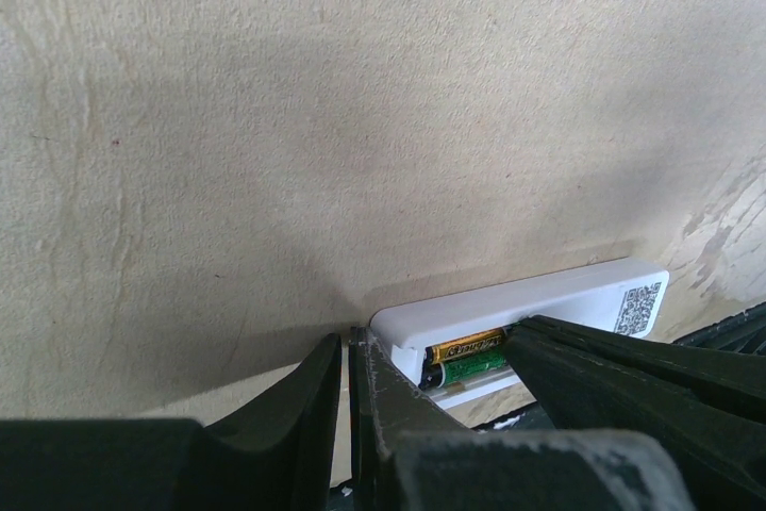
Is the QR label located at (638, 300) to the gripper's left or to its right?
right

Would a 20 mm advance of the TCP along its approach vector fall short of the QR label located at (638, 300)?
Yes

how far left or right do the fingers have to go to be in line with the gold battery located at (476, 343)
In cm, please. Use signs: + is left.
-4.3

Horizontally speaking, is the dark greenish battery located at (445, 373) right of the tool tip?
Yes

